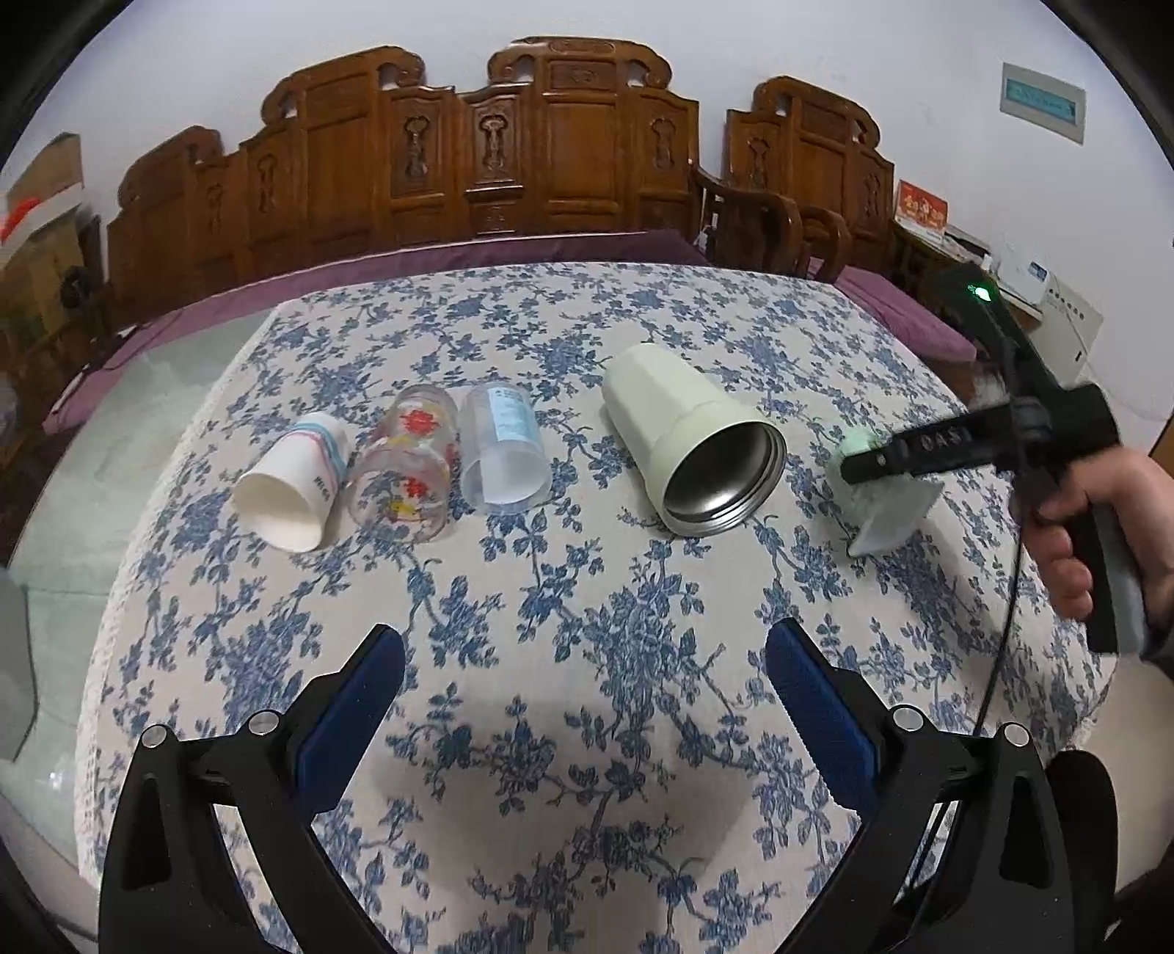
**To switch this shot from landscape to portrait, suppose you rotate it a quarter turn to the right, clockwise. Would the cream steel-lined tumbler then sit above or below the white paper cup?**
below

**Suppose the right side of the image were blacked out. Would the white paper cup be hidden?**
no

